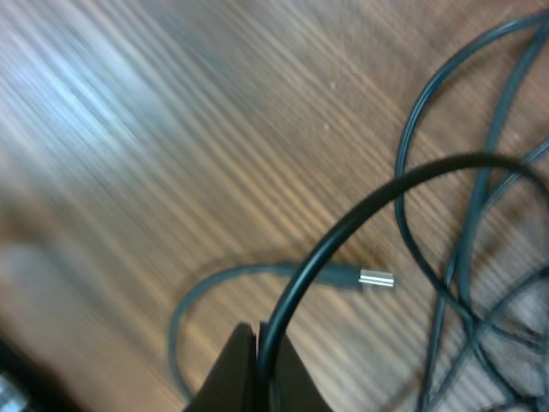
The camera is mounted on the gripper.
> When you look at this picture and think about how far things are from the camera, which would you say is nearer, pixel (x=276, y=339) or pixel (x=301, y=135)?
pixel (x=276, y=339)
> I'd like the distance from the camera to pixel (x=6, y=95). Answer in centimetres. Just the number.
17.8
> What's the range from the camera to pixel (x=6, y=102) in centimetres? Just the number.
17.9
